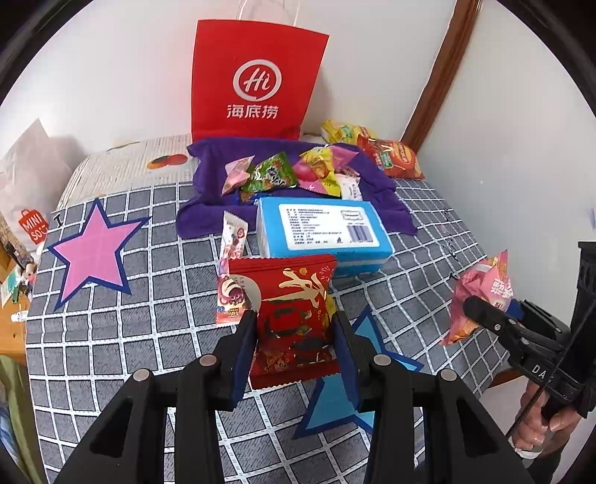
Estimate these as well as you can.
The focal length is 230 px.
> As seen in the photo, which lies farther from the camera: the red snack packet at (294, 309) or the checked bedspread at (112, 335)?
the checked bedspread
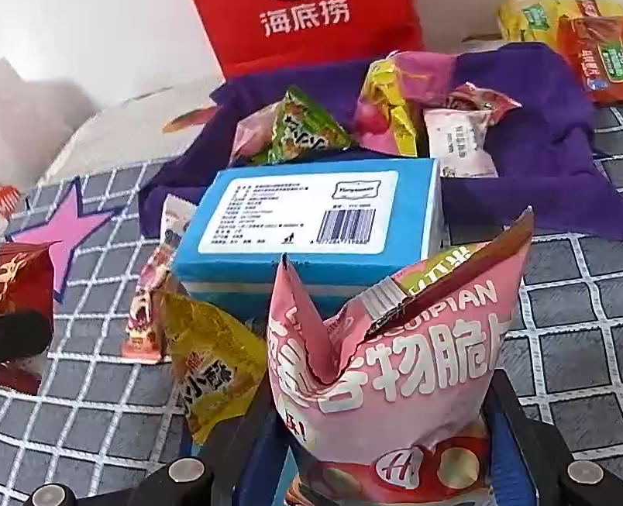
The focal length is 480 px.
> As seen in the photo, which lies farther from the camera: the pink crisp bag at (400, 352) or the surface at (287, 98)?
the surface at (287, 98)
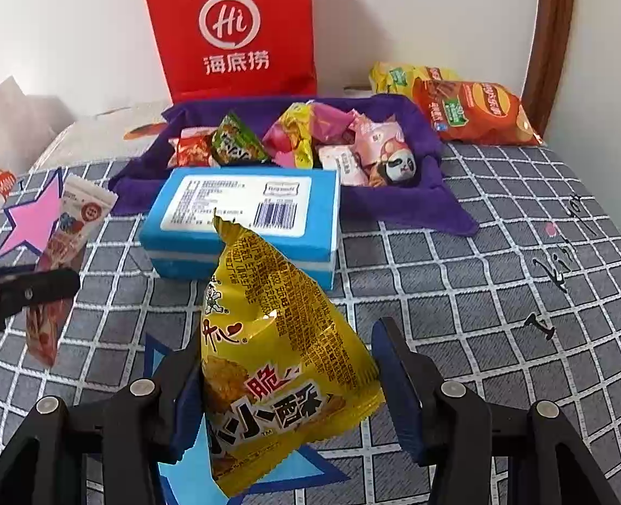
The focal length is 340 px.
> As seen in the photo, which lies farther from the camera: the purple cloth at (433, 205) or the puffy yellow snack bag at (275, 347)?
the purple cloth
